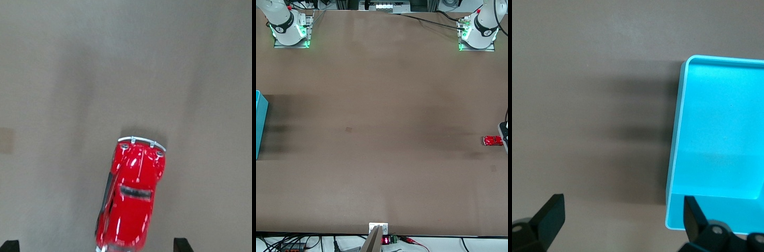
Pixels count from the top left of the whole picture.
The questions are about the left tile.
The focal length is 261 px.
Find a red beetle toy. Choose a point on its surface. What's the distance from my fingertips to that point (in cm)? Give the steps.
Where the fingertips would meet: at (98, 244), depth ≈ 16.4 cm
Red beetle toy: at (129, 198), depth ≈ 20.7 cm
Forward = object depth − fingertip depth = 20.7 − 16.4 = 4.3 cm
Right of the fingertips ≈ 2.2 cm
Down from the fingertips ≈ -2.1 cm
Total distance = √(forward² + right² + down²) = √(4.3² + 2.2² + (-2.1)²) = 5.3 cm
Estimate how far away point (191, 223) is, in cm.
25.0
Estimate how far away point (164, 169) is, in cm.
23.8
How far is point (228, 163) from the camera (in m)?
0.241
